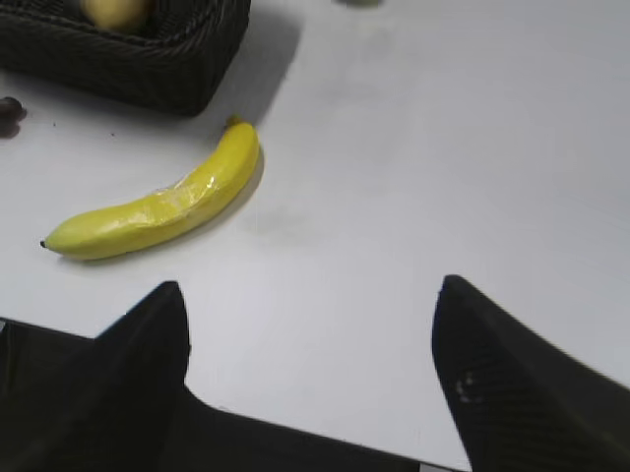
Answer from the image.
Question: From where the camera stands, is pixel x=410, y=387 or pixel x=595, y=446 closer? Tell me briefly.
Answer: Of pixel x=410, y=387 and pixel x=595, y=446, the one in front from the camera's view is pixel x=595, y=446.

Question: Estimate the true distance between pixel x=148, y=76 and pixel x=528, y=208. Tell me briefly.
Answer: The distance of pixel x=148, y=76 from pixel x=528, y=208 is about 310 mm.

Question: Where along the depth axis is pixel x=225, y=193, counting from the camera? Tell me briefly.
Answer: From where the picture was taken, pixel x=225, y=193 is about 370 mm away.

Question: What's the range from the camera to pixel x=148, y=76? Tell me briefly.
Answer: Along the camera's viewing axis, pixel x=148, y=76 is 370 mm out.

